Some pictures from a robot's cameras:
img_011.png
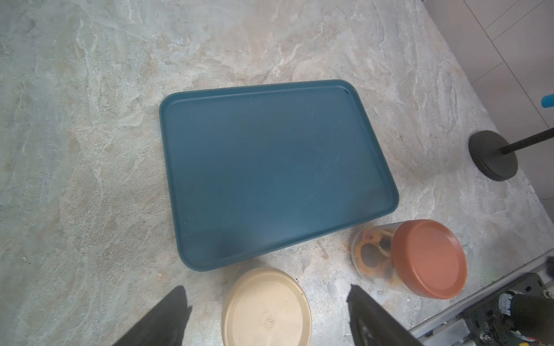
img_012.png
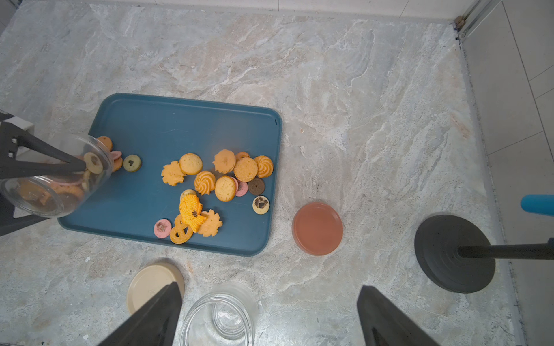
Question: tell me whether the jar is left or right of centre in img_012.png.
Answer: Left

